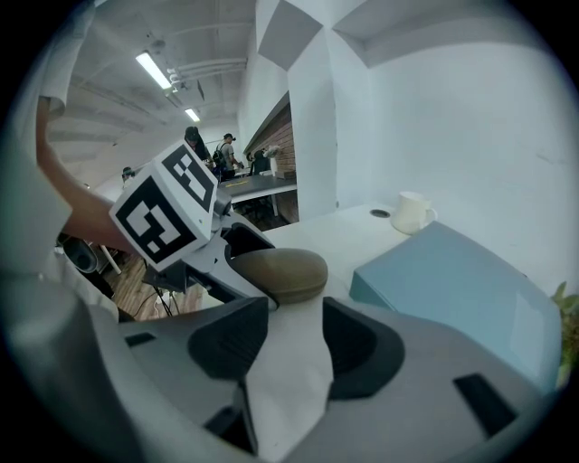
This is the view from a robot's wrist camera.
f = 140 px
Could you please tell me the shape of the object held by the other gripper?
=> It has a rounded, oval shape.
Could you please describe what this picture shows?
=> A wide-angle gripper camera view shows another hand-held gripper with a marker cube grasping a brown oval object over a white table, with a blue box and a white mug nearby and people in the background.
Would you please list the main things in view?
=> In view are two grippers, a cube with black and white markers, a brown oval object, a light blue box, a white mug, a white table, part of a green plant and some people in the background.
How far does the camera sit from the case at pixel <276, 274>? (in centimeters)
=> 15.6
